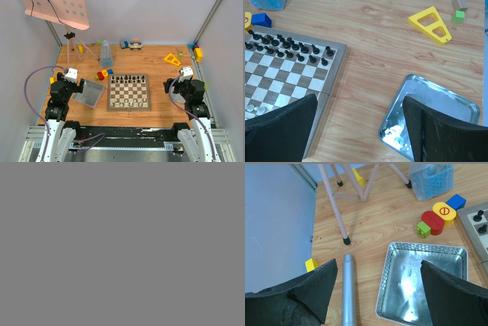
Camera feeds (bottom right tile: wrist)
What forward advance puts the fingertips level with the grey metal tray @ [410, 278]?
8.1 centimeters
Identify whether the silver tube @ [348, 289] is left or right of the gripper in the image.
left
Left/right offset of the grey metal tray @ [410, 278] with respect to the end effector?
7.4 centimeters to the right
